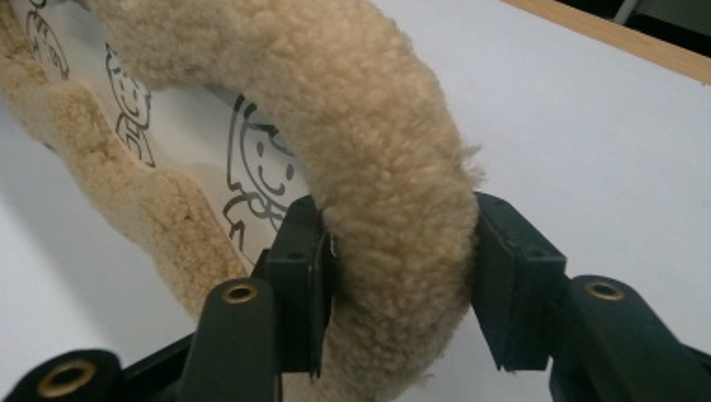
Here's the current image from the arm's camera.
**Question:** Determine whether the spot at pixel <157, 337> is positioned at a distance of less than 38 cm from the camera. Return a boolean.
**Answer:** true

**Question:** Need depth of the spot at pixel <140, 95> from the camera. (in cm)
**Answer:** 15.5 cm

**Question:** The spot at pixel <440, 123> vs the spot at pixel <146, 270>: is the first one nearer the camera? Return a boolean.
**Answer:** true

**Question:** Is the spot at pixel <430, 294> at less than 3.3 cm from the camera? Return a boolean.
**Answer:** false

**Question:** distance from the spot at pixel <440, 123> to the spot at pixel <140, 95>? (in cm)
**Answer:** 12.7 cm

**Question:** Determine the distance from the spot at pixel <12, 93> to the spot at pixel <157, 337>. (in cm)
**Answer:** 15.0 cm

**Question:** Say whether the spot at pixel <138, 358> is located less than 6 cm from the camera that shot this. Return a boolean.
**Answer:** false

